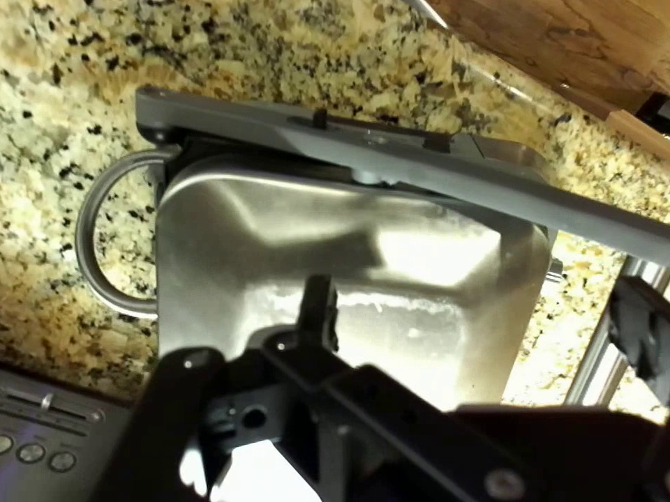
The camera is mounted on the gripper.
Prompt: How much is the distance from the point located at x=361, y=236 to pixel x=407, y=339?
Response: approximately 6.6 cm

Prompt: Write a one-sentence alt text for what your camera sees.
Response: A robot's black gripper hovers over a shiny metal container with a loop handle on a speckled stone countertop.

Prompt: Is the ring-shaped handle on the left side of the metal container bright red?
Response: No, it's silvery grey.

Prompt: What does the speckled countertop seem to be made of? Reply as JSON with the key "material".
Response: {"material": "granite"}

